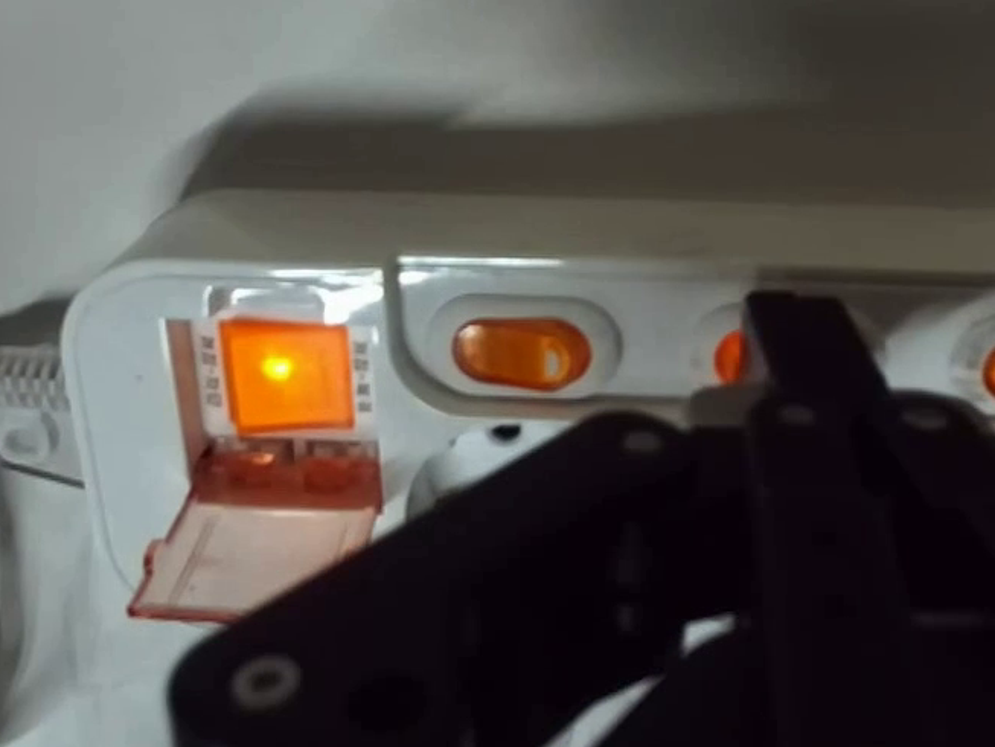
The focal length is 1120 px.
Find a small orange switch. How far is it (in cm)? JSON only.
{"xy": [527, 352], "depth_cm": 18.0}
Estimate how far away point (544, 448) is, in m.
0.119
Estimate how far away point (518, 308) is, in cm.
17.7
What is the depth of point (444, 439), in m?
0.184
